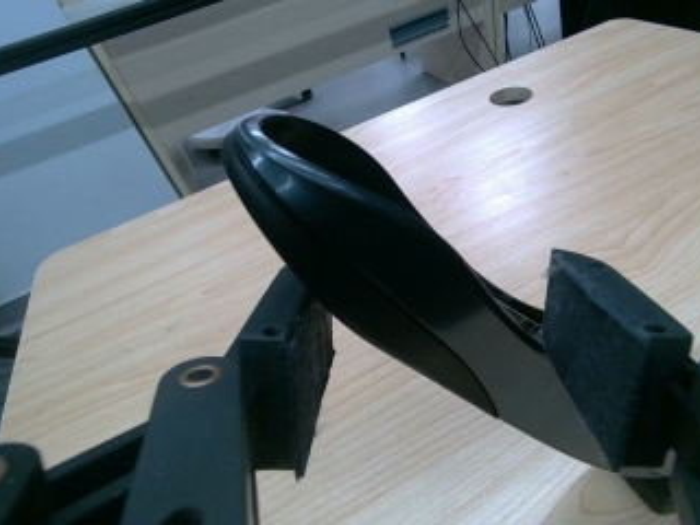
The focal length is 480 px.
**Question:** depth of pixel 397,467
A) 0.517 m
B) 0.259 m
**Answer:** B

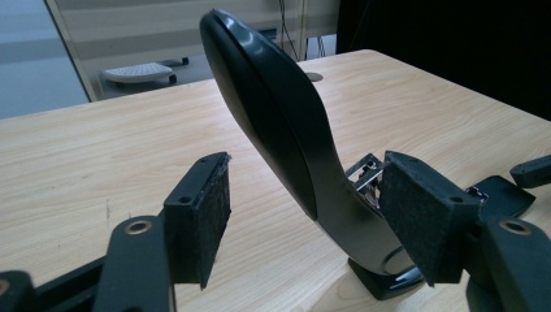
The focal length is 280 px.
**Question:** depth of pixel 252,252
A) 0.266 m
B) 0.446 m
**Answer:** A

